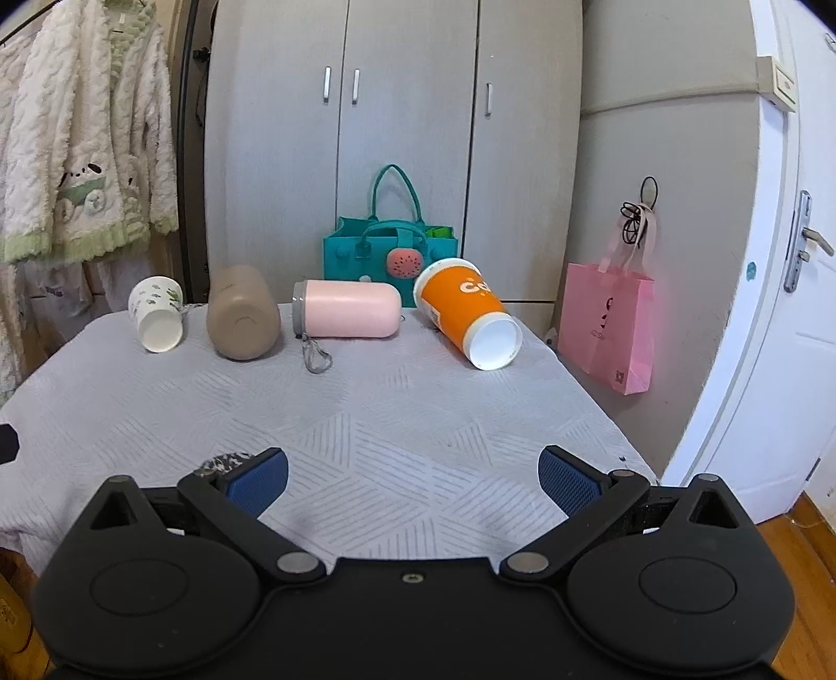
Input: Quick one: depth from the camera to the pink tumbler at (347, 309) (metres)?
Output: 0.394 metres.
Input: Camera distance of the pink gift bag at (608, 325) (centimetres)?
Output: 82.5 centimetres.
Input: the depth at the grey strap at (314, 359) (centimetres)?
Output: 37.0 centimetres.
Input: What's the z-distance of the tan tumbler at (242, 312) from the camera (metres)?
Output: 0.329 metres.
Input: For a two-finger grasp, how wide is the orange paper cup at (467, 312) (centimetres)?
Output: 6.7 centimetres.
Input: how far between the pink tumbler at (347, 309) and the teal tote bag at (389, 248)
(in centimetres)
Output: 44.7 centimetres.
